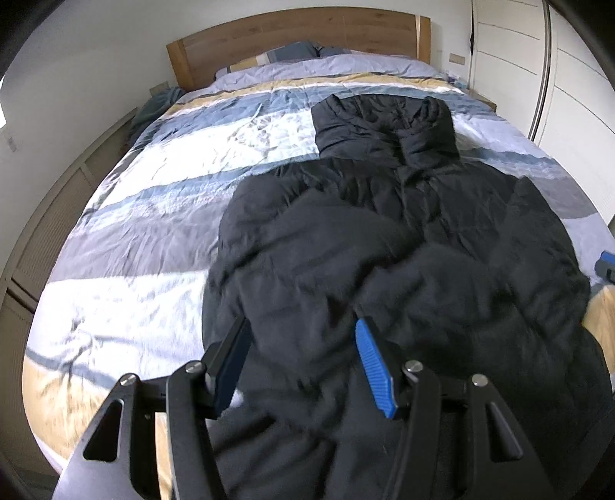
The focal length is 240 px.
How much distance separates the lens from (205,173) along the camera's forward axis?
47.2 cm

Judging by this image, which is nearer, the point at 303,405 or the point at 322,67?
the point at 303,405

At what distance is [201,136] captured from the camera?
0.630m

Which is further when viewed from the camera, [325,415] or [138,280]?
[138,280]

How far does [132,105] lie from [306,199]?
1.954m

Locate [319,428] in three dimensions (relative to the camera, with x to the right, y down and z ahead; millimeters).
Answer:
(12, 125, 141)

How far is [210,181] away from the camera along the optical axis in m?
0.448

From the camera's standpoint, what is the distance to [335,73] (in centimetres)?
99.7

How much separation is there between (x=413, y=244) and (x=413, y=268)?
3.2 cm

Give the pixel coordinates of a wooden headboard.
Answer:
(300, 34)

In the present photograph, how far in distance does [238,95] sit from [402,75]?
36.11 inches

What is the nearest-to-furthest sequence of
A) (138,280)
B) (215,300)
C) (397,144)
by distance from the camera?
(215,300)
(138,280)
(397,144)

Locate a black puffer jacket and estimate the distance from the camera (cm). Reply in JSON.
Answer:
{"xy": [384, 230], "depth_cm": 19.0}

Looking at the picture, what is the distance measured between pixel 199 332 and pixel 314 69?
1.377m

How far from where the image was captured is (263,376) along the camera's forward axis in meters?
0.159

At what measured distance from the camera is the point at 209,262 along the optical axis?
12.38 inches

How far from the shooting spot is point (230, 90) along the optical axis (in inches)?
39.97

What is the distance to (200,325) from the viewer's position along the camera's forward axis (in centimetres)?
25.8

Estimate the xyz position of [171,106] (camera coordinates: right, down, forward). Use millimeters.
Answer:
(-827, -948, 1081)

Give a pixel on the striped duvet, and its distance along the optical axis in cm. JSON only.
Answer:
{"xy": [153, 215], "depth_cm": 40.7}
